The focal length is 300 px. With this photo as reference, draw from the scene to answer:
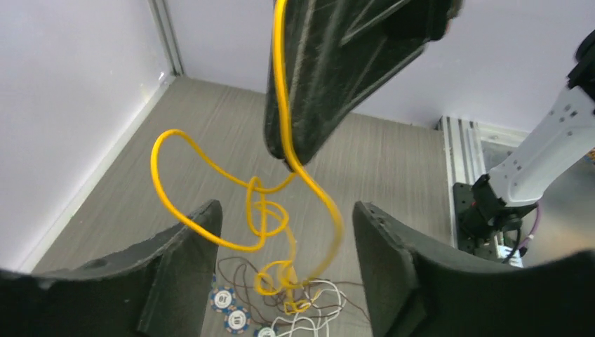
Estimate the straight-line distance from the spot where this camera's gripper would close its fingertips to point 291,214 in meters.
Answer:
0.448

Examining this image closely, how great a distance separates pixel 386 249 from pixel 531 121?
0.853 meters

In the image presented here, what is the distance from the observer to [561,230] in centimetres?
61.0

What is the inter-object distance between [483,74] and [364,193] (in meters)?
0.384

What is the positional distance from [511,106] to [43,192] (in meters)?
0.996

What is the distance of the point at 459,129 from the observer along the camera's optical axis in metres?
0.767

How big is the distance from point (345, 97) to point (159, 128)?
0.688 m

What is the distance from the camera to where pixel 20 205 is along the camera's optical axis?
0.491 metres

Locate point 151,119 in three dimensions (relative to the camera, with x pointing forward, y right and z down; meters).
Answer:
(0.711, -0.343, -0.116)

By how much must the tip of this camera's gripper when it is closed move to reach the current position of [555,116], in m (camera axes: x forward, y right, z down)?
(0.217, 0.318, -0.082)

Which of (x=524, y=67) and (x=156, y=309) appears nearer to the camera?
(x=156, y=309)

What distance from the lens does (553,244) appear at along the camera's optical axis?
1.933 feet

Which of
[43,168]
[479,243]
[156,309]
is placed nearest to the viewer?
[156,309]

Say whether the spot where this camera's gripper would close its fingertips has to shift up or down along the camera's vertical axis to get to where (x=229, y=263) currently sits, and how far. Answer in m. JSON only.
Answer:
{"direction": "down", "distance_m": 0.146}

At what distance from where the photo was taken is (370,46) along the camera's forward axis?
0.108 metres

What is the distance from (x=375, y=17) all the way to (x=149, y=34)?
76.5 centimetres

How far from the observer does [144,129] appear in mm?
692

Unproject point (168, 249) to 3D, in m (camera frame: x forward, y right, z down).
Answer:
(0.084, -0.036, 0.022)

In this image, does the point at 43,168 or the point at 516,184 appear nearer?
the point at 516,184

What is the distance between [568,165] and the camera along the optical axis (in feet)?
1.272

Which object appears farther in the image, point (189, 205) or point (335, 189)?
point (335, 189)

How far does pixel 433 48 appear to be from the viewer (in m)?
0.655

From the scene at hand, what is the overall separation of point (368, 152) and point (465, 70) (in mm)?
283

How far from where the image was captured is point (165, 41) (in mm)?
762

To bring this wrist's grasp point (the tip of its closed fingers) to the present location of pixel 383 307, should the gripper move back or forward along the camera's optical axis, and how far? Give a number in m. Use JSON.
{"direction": "back", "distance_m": 0.048}

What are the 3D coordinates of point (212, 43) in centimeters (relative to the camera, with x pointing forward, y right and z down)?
(76.2, -21.5, -31.6)

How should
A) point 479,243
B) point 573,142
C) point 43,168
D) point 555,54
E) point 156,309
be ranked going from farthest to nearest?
1. point 555,54
2. point 479,243
3. point 43,168
4. point 573,142
5. point 156,309
